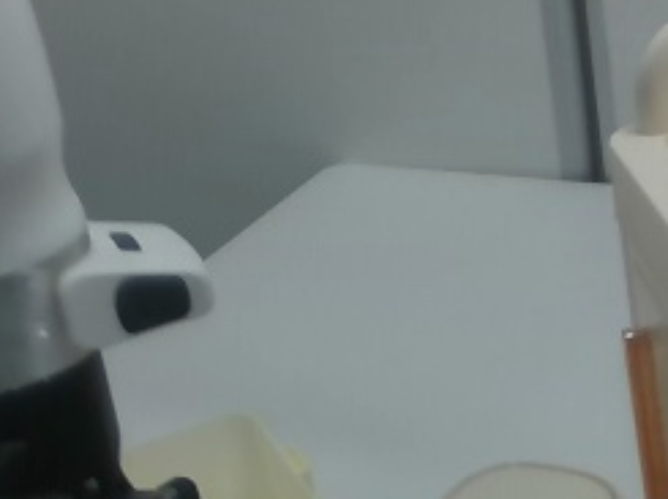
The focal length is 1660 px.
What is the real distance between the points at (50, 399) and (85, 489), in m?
0.052
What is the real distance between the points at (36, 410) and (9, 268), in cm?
6.4
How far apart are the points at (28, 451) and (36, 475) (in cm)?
1.2
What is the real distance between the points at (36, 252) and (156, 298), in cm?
5.4
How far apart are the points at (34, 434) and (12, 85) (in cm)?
14.4
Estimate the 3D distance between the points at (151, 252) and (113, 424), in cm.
7.9
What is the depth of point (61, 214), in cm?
65.2
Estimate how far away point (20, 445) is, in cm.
68.1
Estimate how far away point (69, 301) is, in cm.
65.6
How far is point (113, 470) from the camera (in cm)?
71.2
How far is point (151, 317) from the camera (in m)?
0.679
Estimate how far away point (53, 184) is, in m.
0.649
